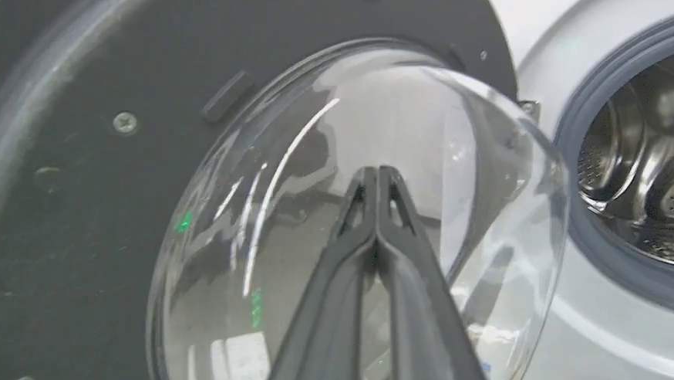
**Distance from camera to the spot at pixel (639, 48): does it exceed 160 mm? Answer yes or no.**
Yes.

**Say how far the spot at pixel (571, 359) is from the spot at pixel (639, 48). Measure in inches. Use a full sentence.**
The estimated distance from the spot at pixel (639, 48) to the spot at pixel (571, 359) is 16.2 in.

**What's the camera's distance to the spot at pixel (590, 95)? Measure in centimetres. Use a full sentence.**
From the lens, the spot at pixel (590, 95) is about 36.9 cm away.

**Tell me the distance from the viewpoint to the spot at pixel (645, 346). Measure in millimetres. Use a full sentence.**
The estimated depth of the spot at pixel (645, 346) from the camera is 428 mm.

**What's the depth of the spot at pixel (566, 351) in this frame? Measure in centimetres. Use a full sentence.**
From the viewpoint of this photo, the spot at pixel (566, 351) is 49.0 cm away.

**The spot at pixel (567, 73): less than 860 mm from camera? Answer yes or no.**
Yes.

